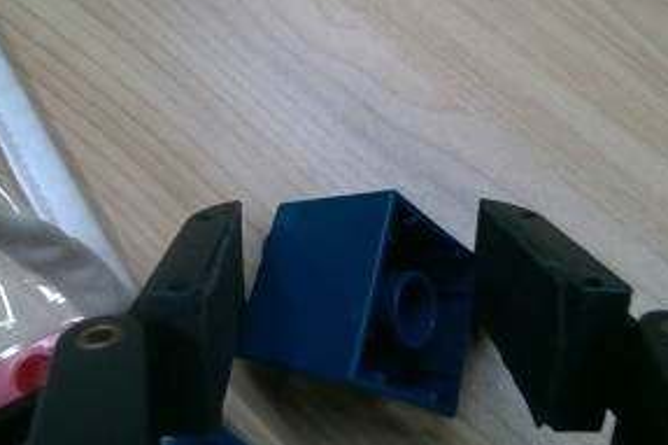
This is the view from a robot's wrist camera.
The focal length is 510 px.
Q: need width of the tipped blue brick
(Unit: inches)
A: around 1.5 inches
